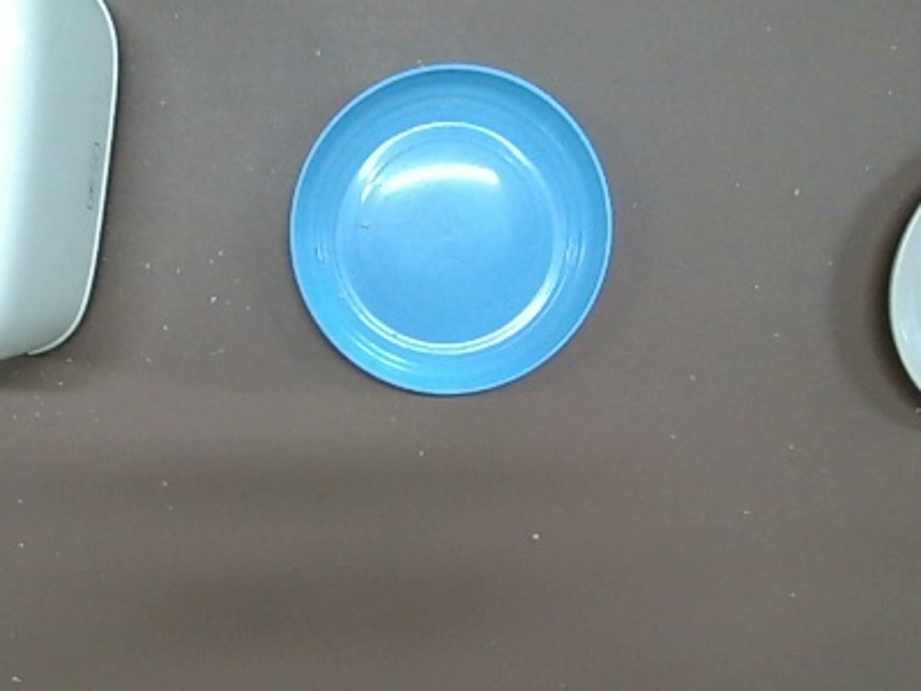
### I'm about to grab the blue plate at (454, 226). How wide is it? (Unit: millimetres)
Approximately 198 millimetres

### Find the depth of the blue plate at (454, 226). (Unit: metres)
Approximately 0.565 metres

